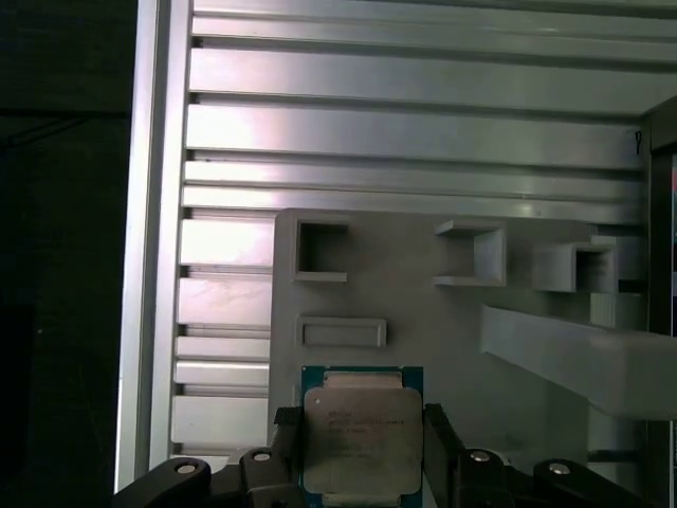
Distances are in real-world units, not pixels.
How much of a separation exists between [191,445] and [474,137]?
0.29 metres

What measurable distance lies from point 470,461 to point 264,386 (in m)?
0.20

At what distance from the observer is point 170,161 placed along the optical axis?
28.7cm

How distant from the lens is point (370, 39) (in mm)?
295

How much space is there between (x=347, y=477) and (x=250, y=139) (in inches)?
8.75

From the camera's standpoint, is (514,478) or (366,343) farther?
(366,343)

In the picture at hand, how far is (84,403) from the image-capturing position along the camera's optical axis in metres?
1.11

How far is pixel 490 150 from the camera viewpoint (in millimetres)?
295

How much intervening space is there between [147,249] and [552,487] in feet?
0.87

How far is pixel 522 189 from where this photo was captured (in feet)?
0.97

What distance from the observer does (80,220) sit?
3.707 ft

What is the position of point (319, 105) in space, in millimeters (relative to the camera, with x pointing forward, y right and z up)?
(293, -11, 107)

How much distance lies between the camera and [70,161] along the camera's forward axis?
3.712 feet

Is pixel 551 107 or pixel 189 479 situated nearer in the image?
pixel 189 479

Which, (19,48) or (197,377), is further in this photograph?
(19,48)

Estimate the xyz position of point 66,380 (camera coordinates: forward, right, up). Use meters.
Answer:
(1.110, -0.722, -0.326)

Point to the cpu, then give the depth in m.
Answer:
[362, 436], 0.149 m

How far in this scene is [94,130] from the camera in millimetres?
1135
